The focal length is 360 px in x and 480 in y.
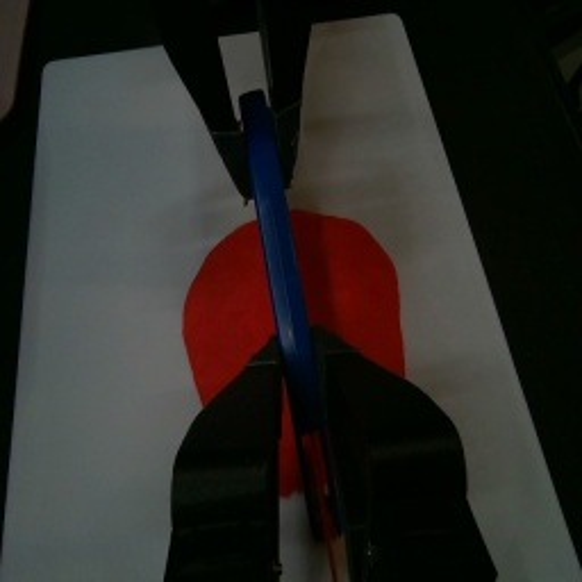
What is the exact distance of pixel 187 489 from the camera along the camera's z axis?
0.229 feet

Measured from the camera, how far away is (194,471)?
0.231 feet

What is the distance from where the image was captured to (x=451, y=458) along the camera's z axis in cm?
7.3

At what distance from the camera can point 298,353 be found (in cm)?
12.6

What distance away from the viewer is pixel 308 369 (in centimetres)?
12.5

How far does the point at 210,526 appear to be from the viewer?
7.0 centimetres

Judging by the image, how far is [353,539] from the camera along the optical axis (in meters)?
0.100
